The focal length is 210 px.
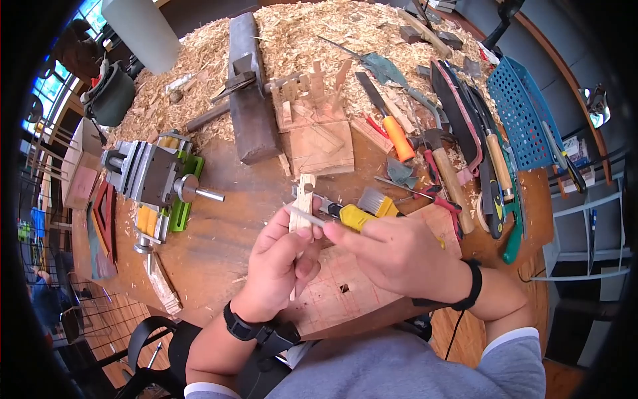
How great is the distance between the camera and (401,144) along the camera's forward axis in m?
0.296

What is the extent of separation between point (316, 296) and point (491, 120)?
0.496m

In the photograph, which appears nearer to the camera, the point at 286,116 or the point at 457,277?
the point at 457,277

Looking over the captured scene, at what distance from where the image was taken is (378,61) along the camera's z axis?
333mm

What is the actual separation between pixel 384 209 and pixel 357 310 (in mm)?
154

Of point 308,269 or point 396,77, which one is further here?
point 396,77

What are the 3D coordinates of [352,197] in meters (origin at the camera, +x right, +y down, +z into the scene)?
(0.040, -0.003, 0.303)

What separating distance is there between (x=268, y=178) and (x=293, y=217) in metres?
0.115

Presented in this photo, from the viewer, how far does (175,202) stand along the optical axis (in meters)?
0.272

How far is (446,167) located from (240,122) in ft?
1.095

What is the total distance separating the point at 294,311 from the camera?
0.262 meters

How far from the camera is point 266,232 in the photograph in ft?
0.700

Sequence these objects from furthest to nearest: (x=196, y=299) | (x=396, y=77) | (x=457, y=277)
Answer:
(x=396, y=77) > (x=196, y=299) > (x=457, y=277)

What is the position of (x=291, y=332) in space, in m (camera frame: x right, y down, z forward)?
(-0.042, 0.161, 0.209)

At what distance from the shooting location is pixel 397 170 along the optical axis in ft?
0.961

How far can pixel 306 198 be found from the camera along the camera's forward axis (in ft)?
0.712

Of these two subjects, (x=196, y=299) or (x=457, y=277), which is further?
(x=196, y=299)

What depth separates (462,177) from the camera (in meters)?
0.299

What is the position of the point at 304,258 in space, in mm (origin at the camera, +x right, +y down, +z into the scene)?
(-23, 62, 209)

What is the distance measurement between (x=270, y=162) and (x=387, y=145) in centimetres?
18.4

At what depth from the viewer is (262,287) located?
0.605 feet

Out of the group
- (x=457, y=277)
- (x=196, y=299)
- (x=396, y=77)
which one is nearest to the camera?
(x=457, y=277)

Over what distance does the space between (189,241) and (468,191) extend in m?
0.499
